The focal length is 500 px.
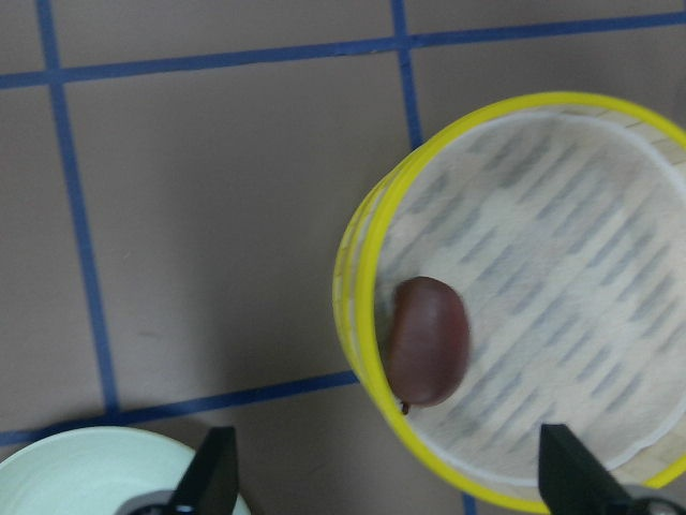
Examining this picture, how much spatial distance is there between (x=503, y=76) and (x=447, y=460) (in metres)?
0.276

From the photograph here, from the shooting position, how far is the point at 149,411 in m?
0.346

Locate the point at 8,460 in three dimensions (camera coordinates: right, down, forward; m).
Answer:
(-0.214, 0.129, 0.311)

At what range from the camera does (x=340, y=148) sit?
0.361m

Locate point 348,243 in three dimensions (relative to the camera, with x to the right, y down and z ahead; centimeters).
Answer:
(0.1, -0.8, 30.9)

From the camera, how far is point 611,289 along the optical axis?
0.295 m

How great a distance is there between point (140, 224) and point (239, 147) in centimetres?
8.7

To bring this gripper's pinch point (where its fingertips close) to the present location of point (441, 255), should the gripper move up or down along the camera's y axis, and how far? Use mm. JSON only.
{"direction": "up", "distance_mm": 59}

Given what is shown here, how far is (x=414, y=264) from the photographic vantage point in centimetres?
28.0

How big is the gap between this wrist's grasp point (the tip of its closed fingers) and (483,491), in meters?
0.128

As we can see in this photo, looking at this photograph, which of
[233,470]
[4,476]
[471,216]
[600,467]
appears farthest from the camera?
[4,476]

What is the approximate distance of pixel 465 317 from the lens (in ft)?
0.866

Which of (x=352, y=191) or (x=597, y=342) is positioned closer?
(x=597, y=342)

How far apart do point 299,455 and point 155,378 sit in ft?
0.381

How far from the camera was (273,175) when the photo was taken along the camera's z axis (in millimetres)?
355

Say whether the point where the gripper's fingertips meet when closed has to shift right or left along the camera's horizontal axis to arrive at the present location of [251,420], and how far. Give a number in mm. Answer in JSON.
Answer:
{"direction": "left", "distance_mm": 81}

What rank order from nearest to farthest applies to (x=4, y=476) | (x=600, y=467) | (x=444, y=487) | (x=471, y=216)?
(x=600, y=467), (x=471, y=216), (x=4, y=476), (x=444, y=487)

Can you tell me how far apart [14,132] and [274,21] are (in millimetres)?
193

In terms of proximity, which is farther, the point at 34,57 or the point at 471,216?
the point at 34,57

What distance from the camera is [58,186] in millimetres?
337

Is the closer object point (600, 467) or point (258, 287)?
point (600, 467)

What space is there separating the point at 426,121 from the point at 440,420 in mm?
212

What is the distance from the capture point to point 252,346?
1.163 feet

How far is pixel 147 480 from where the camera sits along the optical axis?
0.342 meters

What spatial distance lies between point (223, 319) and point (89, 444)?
0.390 ft

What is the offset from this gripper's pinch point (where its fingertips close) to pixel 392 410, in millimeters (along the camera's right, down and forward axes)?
(10, 17, 84)

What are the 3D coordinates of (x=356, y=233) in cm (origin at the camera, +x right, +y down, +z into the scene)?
(0.5, -1.3, 28.7)
